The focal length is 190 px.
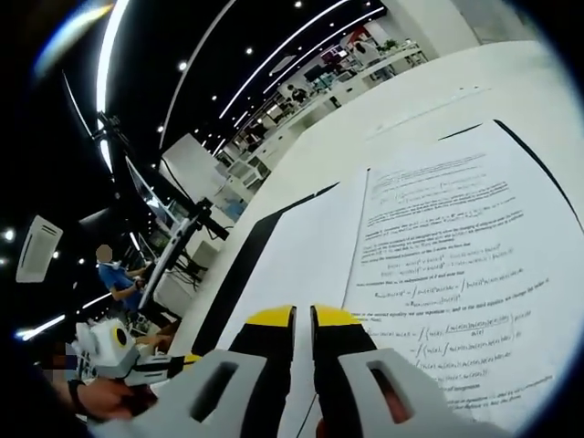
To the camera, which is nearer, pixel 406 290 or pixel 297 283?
pixel 406 290

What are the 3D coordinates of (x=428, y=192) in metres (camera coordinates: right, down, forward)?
(0.111, -0.027, 0.138)

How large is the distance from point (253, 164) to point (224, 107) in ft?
9.90

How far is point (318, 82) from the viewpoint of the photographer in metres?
4.42

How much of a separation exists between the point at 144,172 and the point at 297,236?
0.43 metres

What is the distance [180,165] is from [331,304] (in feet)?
15.57

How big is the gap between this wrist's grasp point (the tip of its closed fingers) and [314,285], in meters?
0.05

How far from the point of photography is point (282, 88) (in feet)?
15.35

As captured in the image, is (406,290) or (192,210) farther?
(192,210)

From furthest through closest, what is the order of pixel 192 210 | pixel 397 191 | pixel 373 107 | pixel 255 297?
pixel 192 210
pixel 373 107
pixel 255 297
pixel 397 191

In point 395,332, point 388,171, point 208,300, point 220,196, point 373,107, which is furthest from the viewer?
point 220,196

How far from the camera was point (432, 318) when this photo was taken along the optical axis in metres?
0.08

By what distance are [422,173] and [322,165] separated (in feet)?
0.84

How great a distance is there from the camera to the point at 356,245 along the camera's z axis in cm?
16.6

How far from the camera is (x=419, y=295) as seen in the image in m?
0.09

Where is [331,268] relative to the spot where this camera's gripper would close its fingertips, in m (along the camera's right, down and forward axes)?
(0.025, -0.021, 0.044)

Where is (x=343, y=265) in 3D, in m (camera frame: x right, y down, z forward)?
(0.038, 0.036, 0.161)

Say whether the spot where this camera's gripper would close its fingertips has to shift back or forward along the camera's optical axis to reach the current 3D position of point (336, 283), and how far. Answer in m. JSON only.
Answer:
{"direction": "forward", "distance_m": 0.027}

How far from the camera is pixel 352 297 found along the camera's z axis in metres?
0.13

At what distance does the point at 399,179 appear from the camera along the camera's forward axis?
0.18m

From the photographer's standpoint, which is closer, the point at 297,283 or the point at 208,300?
the point at 297,283

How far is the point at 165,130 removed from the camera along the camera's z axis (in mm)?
2994

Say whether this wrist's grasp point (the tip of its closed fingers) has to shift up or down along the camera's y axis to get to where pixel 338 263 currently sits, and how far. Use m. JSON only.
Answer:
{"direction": "up", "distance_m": 0.026}

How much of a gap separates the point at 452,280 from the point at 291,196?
340 millimetres

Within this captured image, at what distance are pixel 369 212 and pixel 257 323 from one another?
0.485ft

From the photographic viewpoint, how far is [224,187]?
13.327 ft

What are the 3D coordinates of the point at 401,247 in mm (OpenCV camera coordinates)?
(75, 18, 127)
